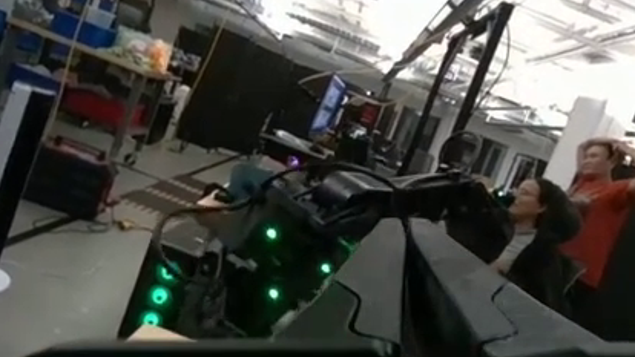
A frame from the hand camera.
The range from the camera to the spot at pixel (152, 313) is 2.30 m.
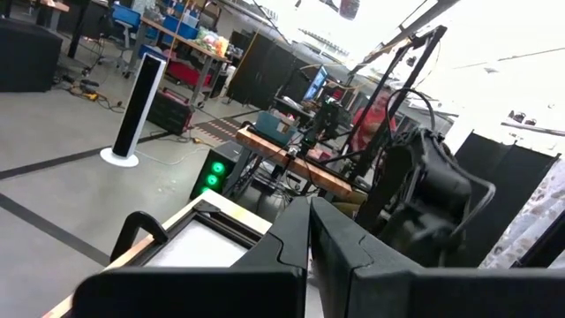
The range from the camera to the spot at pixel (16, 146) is 1.97 m.
